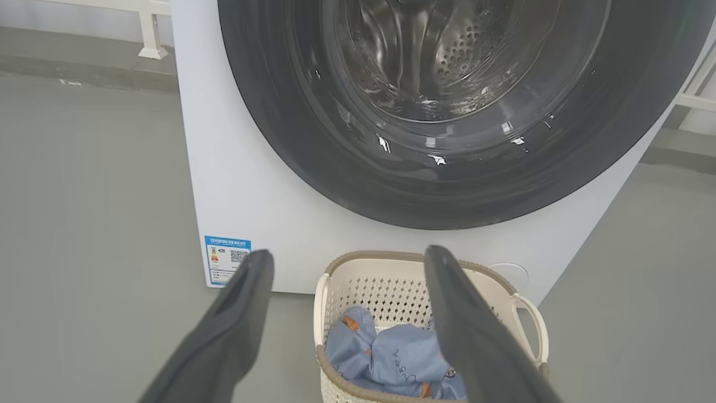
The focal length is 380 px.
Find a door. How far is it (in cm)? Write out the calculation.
Location: (655, 99)
Edges: (233, 75), (686, 75)
Apparent size = 686 - 233 = 453 px
Physical size ≈ 45.0 cm
Distance from the camera = focal length × physical size / apparent size = 380 × 45.0 / 453 = 37.7 cm
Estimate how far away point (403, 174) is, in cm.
44.8
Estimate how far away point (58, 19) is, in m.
1.017
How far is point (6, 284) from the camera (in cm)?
54.9
